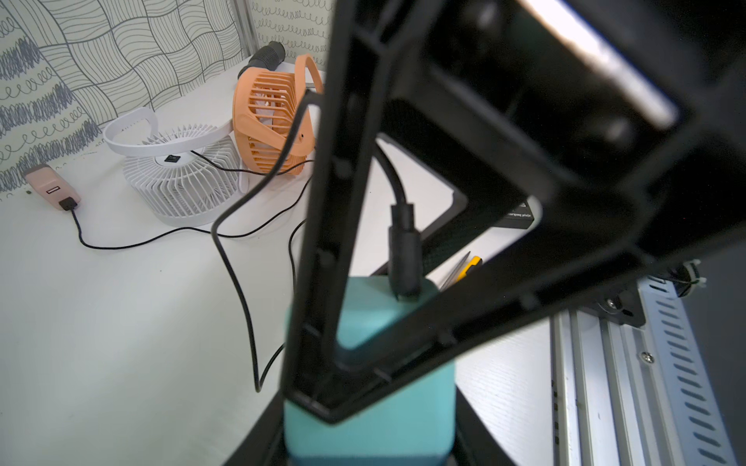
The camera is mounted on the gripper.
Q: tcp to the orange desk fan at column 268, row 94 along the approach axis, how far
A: about 296 millimetres
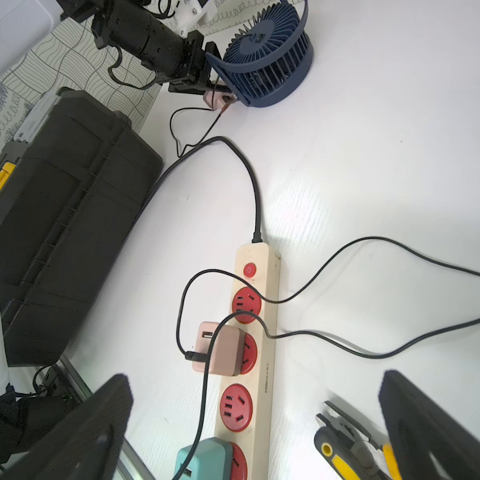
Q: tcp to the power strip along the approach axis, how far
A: about 110 millimetres
